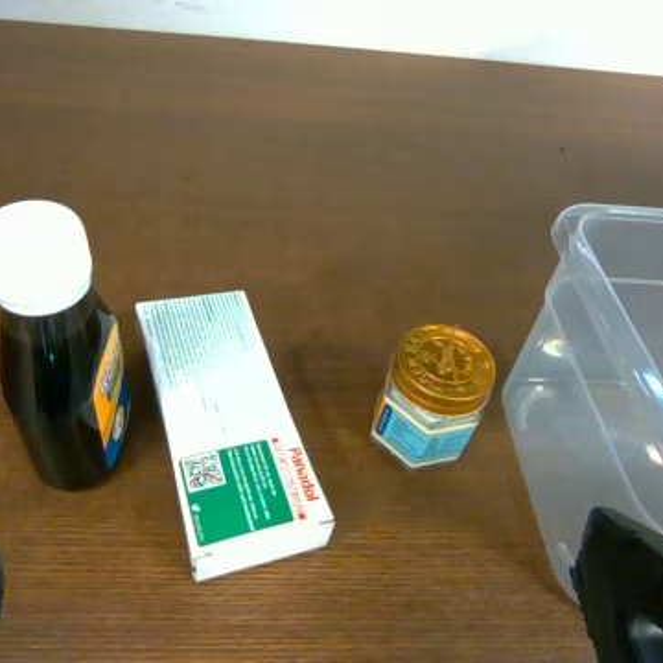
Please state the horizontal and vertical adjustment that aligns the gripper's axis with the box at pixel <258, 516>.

left by 1.1 cm, down by 7.6 cm

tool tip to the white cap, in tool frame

left by 7.5 cm, up by 2.2 cm, forward by 9.5 cm

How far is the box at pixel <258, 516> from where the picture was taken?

approx. 20.7 cm

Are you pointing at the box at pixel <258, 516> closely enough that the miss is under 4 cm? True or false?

false

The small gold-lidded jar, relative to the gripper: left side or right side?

right

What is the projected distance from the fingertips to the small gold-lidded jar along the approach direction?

approx. 12.9 cm

